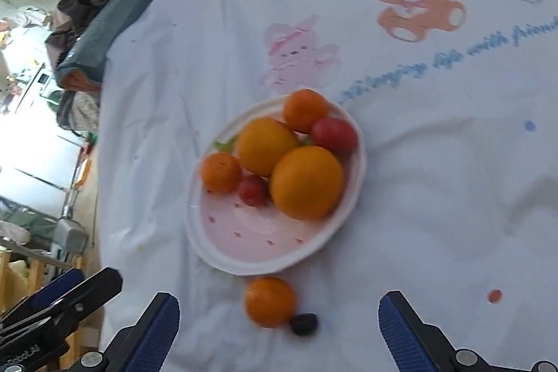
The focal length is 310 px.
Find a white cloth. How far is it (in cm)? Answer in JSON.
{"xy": [529, 133], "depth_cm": 17.4}
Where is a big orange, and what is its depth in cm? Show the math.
Location: (306, 186)
Endpoints: (270, 182), (344, 182)
Apparent size = 344 − 270 = 74 px
Real size ≈ 6.0 cm
Depth = focal length × real size / apparent size = 310 × 6.0 / 74 = 25.1 cm
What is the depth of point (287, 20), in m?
0.39
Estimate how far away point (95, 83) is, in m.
0.48
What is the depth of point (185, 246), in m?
0.33
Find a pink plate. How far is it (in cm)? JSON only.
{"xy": [242, 240], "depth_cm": 30.4}
